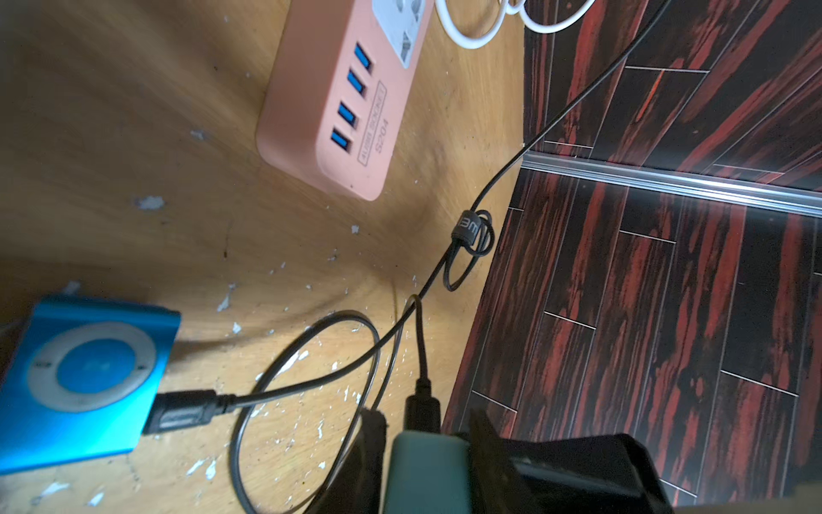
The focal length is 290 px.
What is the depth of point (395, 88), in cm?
13.4
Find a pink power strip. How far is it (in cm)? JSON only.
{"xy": [349, 43], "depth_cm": 10.4}
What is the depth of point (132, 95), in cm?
7.9
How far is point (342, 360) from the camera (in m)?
0.209
